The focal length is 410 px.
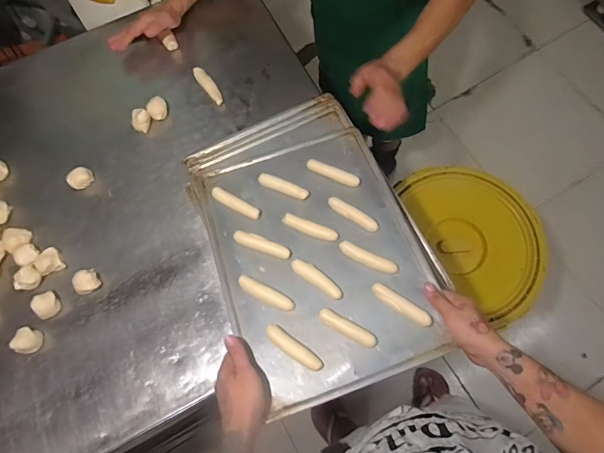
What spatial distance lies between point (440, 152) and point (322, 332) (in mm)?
1321

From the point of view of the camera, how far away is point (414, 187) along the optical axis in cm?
108.4

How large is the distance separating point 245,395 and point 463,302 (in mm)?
342

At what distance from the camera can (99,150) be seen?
86.2 cm

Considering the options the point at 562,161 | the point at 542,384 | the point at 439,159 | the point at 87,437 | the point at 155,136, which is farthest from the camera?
the point at 439,159

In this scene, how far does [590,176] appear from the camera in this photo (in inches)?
59.28

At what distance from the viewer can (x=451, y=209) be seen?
106.9cm

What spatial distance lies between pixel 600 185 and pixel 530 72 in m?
0.516

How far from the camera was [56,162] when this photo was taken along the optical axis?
2.824 feet

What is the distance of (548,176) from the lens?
154.4cm

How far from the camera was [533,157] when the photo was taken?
1.573 meters

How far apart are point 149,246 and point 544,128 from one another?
1531mm

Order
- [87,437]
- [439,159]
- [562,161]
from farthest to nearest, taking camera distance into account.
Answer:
[439,159] → [562,161] → [87,437]

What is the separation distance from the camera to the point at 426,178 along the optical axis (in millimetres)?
1089

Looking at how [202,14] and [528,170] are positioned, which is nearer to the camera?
[202,14]

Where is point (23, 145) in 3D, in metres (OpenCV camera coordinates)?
(-0.574, -0.169, 0.876)

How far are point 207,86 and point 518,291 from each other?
34.37 inches

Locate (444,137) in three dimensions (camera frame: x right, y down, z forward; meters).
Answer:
(0.607, -0.381, 1.712)

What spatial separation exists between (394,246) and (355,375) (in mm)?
218

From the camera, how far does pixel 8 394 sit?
2.393 ft

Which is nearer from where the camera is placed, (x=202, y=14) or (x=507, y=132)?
(x=202, y=14)

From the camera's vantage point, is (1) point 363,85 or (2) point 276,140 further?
(2) point 276,140

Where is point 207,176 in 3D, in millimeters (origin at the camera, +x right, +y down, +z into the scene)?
(-178, -95, 787)
